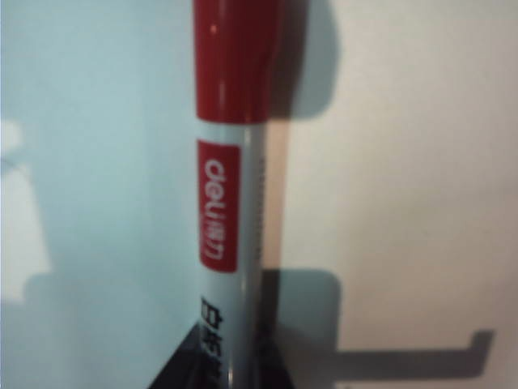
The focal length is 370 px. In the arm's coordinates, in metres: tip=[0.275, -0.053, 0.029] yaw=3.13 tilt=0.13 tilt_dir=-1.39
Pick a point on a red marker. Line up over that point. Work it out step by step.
Red marker: at (236, 32)
Where the gripper would land: (229, 342)
Gap right in the image ≈ 0.003 m
Gap up in the image ≈ 0.073 m
Image right, in the arm's axes = (cos(yaw), sin(yaw)) = (cos(3.13), sin(3.13)) = (-1.000, 0.012)
Image up, in the arm's axes = (-sin(yaw), cos(yaw)) = (-0.012, -1.000)
Move = gap right × image right + gap up × image up = 0.003 × (-1.000, 0.012) + 0.073 × (-0.012, -1.000) = (-0.004, -0.073) m
New position = tip + move = (0.275, -0.053) + (-0.004, -0.073) = (0.271, -0.126) m
Length of the move = √((-0.004)² + (-0.073)²) = 0.073 m
Already lined up (within 0.02 m)? 0.073 ≥ 0.02, so no
